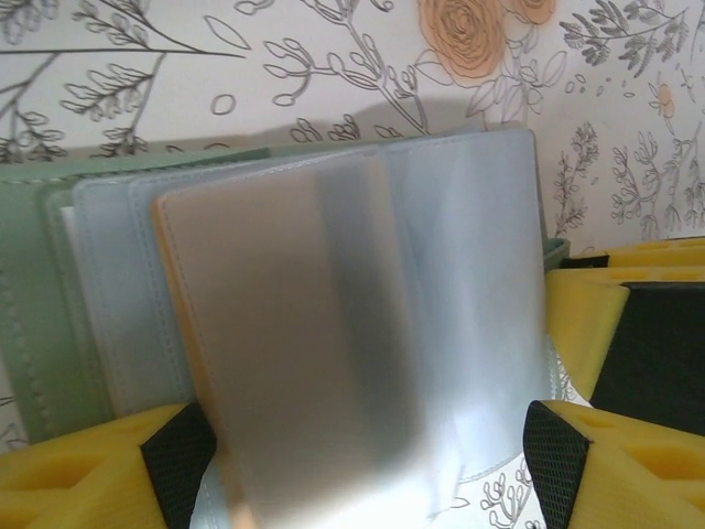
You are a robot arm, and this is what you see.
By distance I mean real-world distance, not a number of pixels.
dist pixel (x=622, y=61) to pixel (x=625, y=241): 8.2 centimeters
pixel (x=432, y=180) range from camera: 11.3 centimeters
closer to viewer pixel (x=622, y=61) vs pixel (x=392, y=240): pixel (x=392, y=240)
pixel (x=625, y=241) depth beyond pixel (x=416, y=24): 6.4 centimeters
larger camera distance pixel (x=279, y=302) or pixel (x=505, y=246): pixel (x=505, y=246)
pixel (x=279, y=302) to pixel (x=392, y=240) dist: 3.2 centimeters
